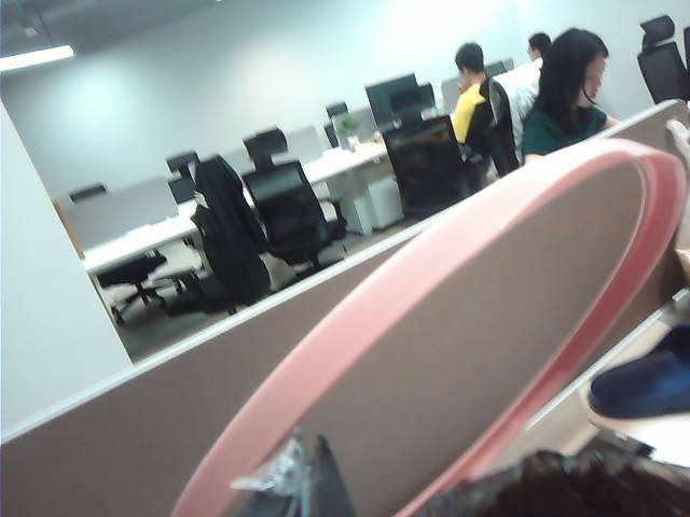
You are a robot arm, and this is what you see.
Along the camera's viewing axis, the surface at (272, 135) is 3.20 m out.
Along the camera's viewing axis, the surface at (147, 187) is 3.64 m out.
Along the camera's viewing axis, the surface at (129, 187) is 3.58 m out.
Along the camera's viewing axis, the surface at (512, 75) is 1.92 m out.
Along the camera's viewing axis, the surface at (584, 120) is 1.84 m out.
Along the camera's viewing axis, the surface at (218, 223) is 2.54 m out.
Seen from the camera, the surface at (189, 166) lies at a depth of 4.64 m.
